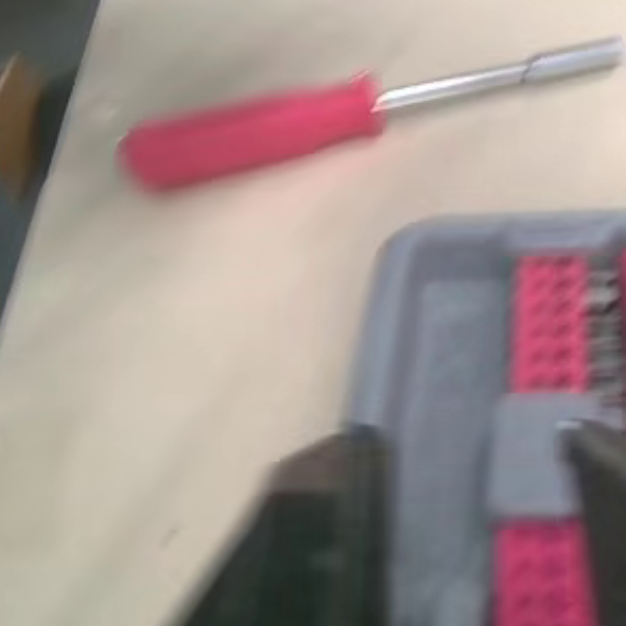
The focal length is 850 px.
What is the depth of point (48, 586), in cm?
18.0
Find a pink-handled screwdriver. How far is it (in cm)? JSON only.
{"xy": [186, 150], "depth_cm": 26.1}
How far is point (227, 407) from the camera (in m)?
0.20
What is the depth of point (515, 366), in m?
0.18
